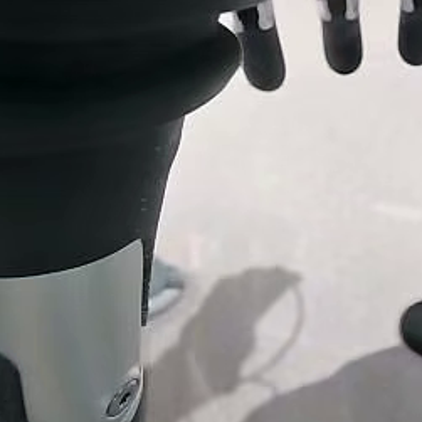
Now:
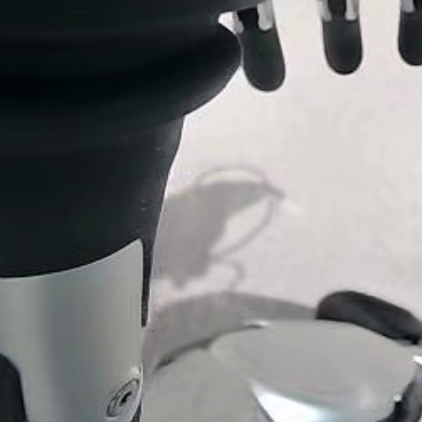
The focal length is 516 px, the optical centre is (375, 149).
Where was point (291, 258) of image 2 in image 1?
[361, 285]
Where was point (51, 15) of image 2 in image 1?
on the gripper
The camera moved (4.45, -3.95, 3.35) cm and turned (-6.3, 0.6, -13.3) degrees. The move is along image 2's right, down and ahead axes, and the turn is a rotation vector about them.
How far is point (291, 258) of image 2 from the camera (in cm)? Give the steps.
Match in image 1: (361, 285)
Lens distortion: small
Corrected for the turn = (361, 285) rotated by (6.3, -0.6, 13.3) degrees = (332, 219)
Parallax in x = 332 - 291 = 41 px
Pixels from centre = 332 - 375 = -43 px
Depth = (focal length * move right - pixels from centre * move ahead) / parallax = (516 * 4.45 - (-43) * 3.35) / 41 = (2296.2 - (-144.05)) / 41 = 2440.25 / 41 = 59.5 cm
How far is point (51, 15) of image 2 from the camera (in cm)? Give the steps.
Match in image 1: it moves with the camera, so can't triangulate
Depth by eye ≈ 4.4 cm
